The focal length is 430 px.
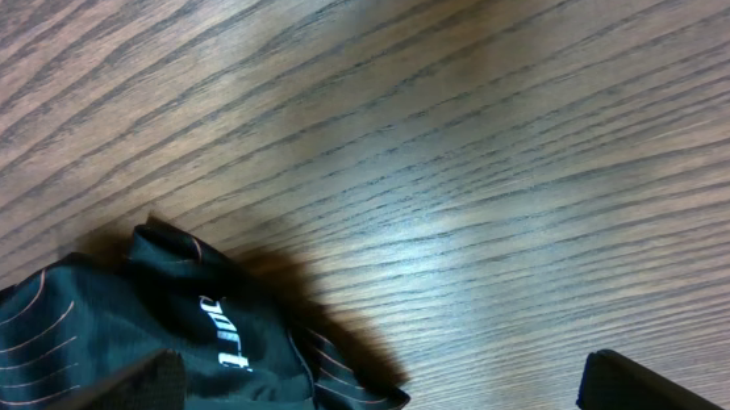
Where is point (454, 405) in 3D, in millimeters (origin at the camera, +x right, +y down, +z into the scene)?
(49, 108, 225)

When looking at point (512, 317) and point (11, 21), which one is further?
point (512, 317)

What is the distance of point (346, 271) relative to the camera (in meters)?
0.181

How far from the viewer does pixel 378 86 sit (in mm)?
138

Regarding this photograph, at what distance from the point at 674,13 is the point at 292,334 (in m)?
0.172

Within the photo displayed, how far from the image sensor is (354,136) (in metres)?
0.148

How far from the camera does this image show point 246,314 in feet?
0.561

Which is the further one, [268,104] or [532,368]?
[532,368]

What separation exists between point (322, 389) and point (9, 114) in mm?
161

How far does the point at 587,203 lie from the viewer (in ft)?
0.502

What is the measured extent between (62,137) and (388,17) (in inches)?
4.94

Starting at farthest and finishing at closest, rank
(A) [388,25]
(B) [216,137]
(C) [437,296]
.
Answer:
(C) [437,296] > (B) [216,137] > (A) [388,25]

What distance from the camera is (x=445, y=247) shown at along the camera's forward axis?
0.170 metres

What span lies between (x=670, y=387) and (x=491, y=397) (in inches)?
6.53

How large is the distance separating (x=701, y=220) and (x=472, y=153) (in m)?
0.091

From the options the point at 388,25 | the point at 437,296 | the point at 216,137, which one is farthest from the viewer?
the point at 437,296

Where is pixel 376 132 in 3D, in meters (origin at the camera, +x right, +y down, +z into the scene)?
(0.004, -0.025, 0.146)

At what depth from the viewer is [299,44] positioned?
134 mm

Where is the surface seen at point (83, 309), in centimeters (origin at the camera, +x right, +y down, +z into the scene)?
(-10.5, 3.9, 16.2)

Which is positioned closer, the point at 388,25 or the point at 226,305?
the point at 388,25

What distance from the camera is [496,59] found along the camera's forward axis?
0.426ft

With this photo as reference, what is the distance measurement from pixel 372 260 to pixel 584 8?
114 mm

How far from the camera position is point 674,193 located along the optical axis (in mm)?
147
